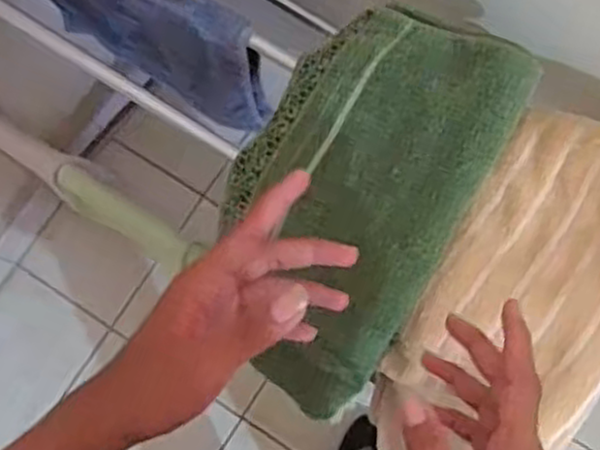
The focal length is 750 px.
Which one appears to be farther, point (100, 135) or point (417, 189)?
point (100, 135)

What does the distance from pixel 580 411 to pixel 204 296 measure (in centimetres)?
30.5

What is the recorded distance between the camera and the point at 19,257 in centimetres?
143.1

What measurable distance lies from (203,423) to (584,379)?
0.943m

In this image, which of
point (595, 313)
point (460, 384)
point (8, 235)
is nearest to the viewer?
point (460, 384)

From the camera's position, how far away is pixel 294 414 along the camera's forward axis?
1355 mm

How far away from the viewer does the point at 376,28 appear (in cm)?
63.2

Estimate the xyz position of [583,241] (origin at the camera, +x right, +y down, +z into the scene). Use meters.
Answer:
(0.221, 0.013, 0.570)

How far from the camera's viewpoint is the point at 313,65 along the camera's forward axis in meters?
0.634

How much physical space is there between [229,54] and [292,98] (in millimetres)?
114

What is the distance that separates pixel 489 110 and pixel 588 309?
170 mm

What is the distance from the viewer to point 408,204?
0.587m

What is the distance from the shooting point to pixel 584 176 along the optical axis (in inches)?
22.99

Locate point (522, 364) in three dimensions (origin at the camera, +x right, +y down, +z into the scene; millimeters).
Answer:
(120, 74, 396)

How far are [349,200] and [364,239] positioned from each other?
33 millimetres

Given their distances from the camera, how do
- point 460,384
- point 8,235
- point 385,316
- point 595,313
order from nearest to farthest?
point 460,384
point 595,313
point 385,316
point 8,235

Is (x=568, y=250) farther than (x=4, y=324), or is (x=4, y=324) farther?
(x=4, y=324)

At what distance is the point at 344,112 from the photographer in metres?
0.609

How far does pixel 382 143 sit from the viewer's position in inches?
23.46

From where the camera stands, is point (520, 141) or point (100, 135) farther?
point (100, 135)

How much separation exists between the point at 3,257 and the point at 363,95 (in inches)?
38.92

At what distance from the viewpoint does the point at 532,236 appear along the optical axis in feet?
1.908

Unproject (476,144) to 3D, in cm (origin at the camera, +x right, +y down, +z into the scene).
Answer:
(13.8, -6.3, 57.7)
